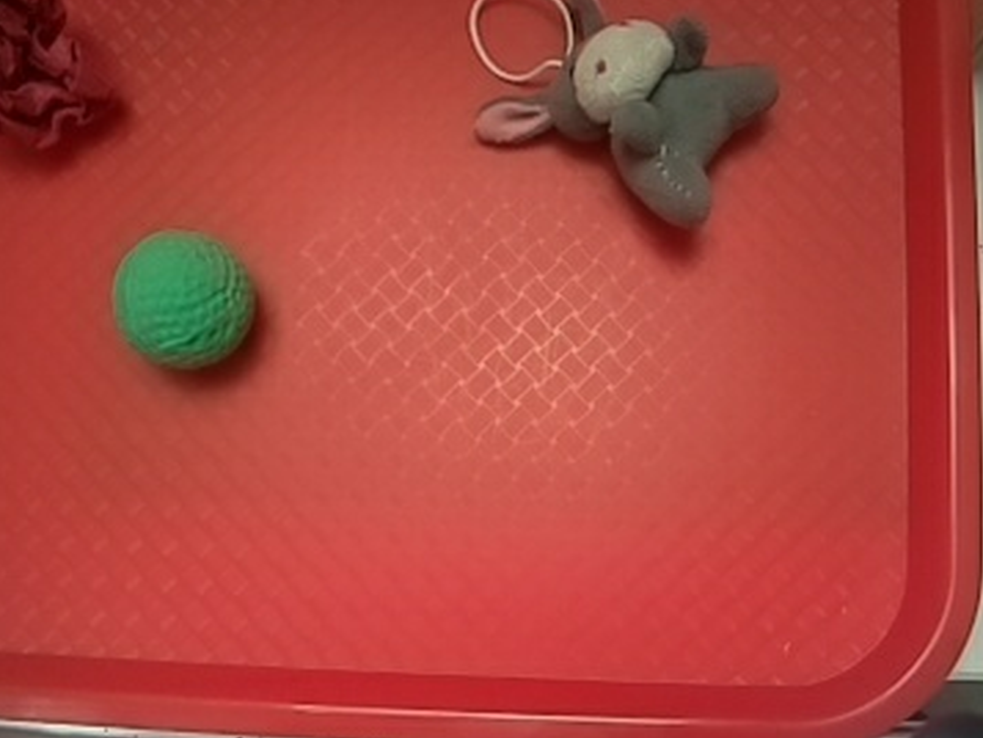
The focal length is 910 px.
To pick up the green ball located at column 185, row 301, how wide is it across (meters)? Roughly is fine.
0.04
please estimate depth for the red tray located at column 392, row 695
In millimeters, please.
276
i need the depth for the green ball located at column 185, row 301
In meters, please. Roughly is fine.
0.26
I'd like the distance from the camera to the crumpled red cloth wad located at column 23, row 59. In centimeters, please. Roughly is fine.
27
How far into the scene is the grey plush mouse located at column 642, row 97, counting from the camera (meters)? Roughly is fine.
0.26
